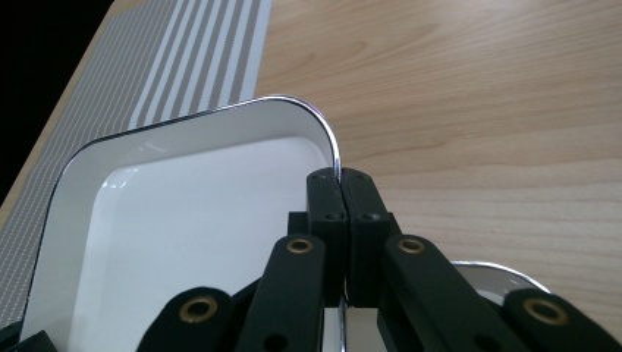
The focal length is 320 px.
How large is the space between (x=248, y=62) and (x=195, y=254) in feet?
0.65

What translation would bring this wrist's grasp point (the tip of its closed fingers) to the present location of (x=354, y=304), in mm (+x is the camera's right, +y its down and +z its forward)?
(2, 25, -35)

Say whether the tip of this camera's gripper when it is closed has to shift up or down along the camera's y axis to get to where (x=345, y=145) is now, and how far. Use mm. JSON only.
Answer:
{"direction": "up", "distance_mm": 26}

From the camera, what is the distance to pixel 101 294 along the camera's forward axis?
160 millimetres

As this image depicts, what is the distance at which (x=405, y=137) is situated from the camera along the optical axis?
0.19 m

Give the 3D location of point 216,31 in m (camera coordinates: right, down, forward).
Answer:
(-0.099, -0.151, 0.334)

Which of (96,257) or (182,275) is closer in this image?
(182,275)

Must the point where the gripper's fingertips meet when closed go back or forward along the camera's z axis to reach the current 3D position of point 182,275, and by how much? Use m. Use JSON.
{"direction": "forward", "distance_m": 0.032}

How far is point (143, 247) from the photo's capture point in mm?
162

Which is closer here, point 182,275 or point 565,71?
point 182,275

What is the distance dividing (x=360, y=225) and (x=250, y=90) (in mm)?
222

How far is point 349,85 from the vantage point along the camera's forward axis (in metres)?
0.23

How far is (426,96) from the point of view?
19.8 cm

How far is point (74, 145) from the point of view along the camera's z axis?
1.165 feet

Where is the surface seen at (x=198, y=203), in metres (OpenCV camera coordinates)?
(-0.055, 0.014, 0.158)

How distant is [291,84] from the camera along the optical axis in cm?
25.2

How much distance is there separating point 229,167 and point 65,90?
417 mm

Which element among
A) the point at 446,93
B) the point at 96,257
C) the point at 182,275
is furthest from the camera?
the point at 446,93

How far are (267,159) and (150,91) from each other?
25.2 cm

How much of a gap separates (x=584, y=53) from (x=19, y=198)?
51.7cm

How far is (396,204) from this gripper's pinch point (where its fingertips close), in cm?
7.5

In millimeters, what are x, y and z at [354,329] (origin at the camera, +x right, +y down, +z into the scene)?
(21, 72, 149)

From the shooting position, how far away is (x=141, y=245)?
162 mm

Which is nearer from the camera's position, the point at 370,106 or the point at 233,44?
the point at 370,106

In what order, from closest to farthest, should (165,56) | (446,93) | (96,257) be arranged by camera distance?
(96,257)
(446,93)
(165,56)

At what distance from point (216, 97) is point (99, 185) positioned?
13.8 cm

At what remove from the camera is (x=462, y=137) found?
6.97 inches
